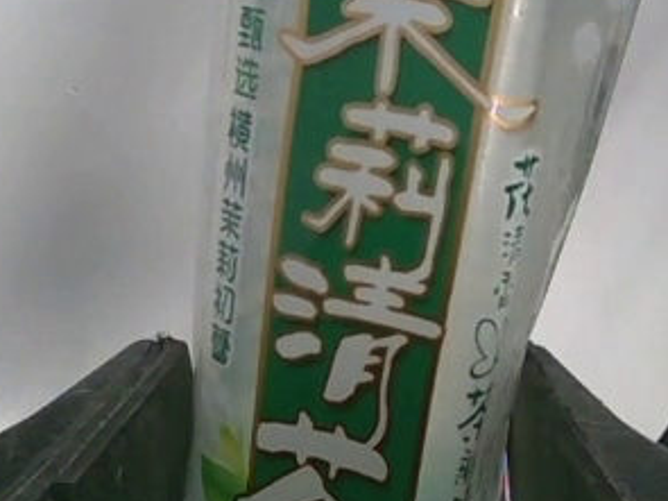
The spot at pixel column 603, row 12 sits 4.2in from the camera.
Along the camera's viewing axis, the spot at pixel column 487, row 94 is 4.0in out.
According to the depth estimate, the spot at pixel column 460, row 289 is 4.3in from the camera.
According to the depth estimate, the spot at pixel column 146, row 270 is 11.8in from the camera.
